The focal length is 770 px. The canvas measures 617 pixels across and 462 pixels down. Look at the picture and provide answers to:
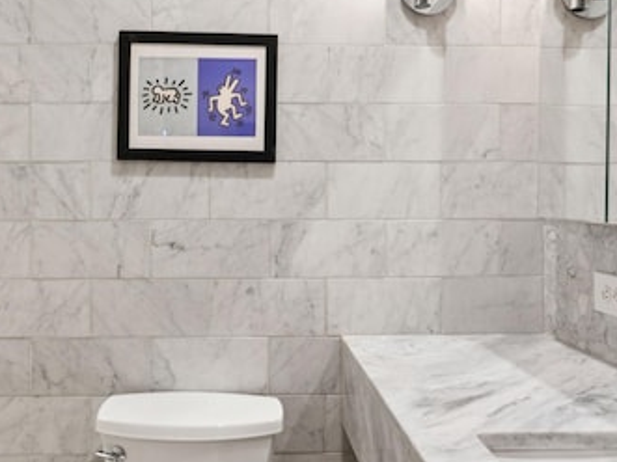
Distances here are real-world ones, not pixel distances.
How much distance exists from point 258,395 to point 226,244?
416 mm

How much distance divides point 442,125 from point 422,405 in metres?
0.90

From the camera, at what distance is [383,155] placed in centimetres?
211

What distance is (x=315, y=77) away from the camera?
6.82ft

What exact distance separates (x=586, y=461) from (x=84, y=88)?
149 centimetres

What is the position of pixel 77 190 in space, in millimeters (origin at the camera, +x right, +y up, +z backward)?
(-626, 109, -2041)

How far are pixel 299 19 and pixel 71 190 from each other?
2.53ft

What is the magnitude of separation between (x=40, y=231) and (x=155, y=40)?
1.98 ft

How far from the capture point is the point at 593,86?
1821mm

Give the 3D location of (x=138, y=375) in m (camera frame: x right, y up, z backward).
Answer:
(-0.46, -0.39, -2.08)

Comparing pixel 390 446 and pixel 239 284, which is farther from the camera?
pixel 239 284

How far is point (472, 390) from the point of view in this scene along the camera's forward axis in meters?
1.61

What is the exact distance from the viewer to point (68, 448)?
207 centimetres

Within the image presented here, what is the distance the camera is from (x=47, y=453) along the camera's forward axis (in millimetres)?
2068

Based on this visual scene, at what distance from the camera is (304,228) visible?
2099 mm

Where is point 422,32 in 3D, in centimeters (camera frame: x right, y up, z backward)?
(31, 54, -210)

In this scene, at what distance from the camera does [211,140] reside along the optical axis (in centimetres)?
204

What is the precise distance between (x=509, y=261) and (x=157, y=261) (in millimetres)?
971

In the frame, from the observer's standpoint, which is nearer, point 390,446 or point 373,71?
point 390,446

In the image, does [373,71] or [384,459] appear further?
[373,71]

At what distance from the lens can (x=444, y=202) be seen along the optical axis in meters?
2.14
